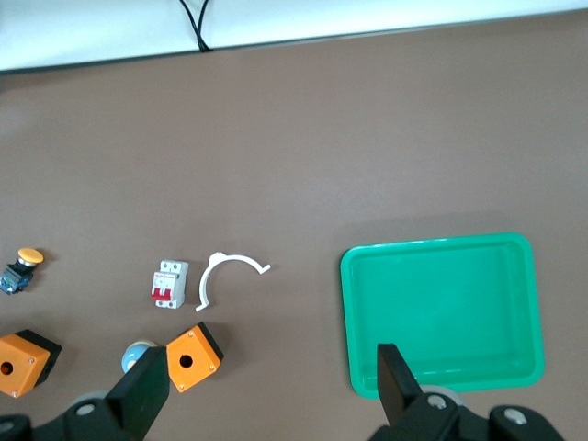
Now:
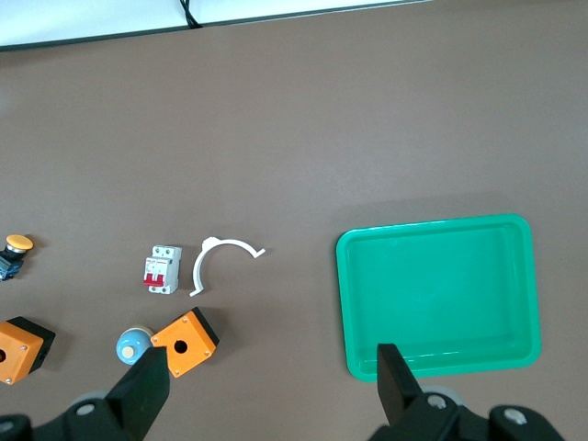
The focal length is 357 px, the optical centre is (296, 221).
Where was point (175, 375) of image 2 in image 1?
[180, 390]
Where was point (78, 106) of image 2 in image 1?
[92, 124]
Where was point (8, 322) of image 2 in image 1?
[16, 334]
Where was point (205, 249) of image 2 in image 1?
[211, 264]
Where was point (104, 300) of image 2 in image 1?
[111, 314]
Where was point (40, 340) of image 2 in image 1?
[47, 353]
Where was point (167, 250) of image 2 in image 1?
[175, 265]
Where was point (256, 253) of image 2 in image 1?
[262, 268]
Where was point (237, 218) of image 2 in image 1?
[243, 234]
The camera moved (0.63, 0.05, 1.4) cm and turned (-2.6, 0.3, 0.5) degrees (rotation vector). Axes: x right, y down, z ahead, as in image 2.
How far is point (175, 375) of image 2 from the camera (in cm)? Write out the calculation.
Same point in image 1: (180, 390)
Lens distortion: small
With the camera's turn undone = (180, 390) rotated by (2.6, -0.3, -0.5) degrees = (182, 372)
Parallax in x = 182 - 175 = 7 px, too small to triangulate
Depth by eye ≈ 57.8 cm
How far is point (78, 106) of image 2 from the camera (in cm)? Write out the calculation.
Same point in image 1: (92, 124)
Lens distortion: small
With the camera's turn undone = (92, 124) rotated by (2.6, -0.3, -0.5) degrees = (86, 108)
Parallax in x = 86 - 78 = 8 px, too small to triangulate
Depth by eye ≈ 62.6 cm
